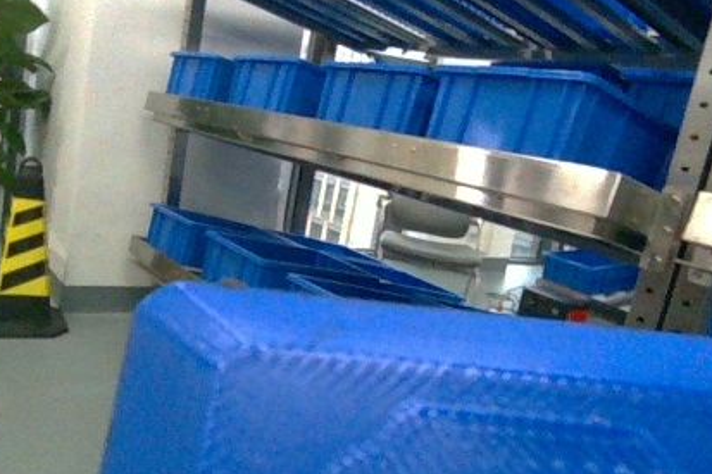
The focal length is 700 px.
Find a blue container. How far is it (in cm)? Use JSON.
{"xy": [280, 85], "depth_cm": 191.6}
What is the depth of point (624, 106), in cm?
119.8
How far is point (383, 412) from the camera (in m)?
0.068
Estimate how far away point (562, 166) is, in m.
1.139
